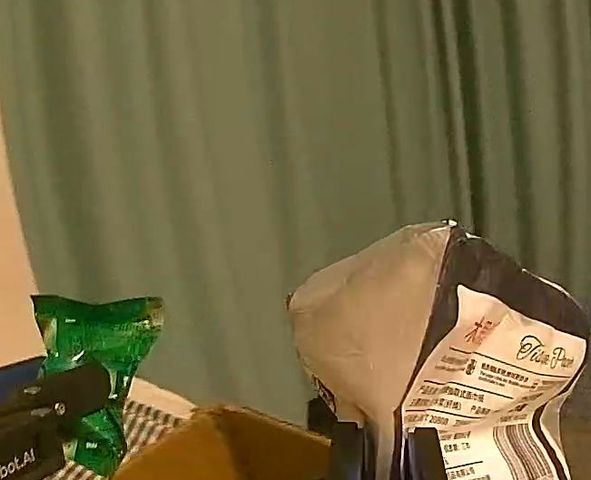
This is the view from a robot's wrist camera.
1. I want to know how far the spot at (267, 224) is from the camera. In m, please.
1.29
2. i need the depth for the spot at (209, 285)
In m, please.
1.15
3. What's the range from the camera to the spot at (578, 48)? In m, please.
1.63
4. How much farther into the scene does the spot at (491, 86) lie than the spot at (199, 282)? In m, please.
0.71
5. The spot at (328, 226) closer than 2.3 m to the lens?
Yes.
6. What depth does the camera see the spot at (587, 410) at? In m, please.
1.37
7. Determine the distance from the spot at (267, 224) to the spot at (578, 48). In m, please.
1.22
